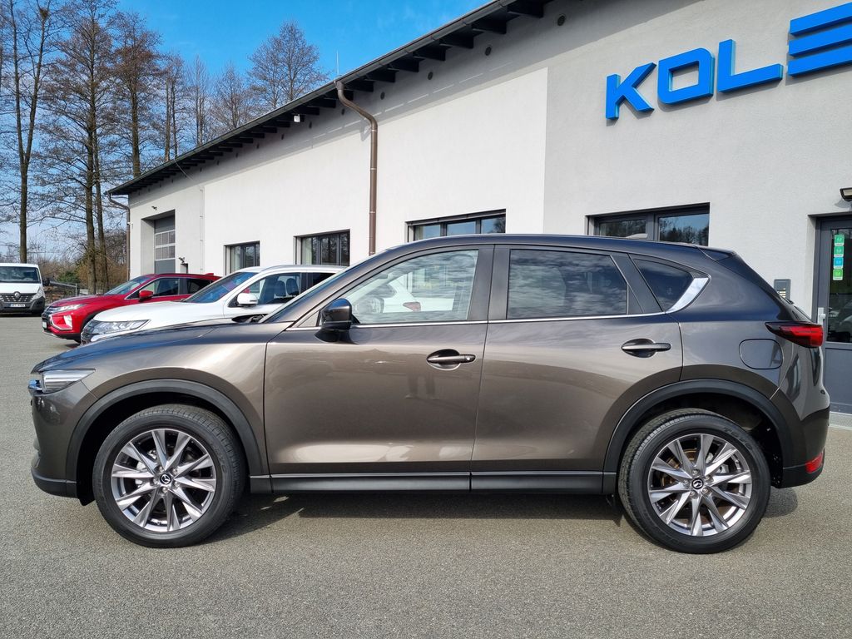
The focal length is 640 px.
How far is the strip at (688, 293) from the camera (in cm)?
333.0
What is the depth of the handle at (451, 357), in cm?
320.2
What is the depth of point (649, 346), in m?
3.204
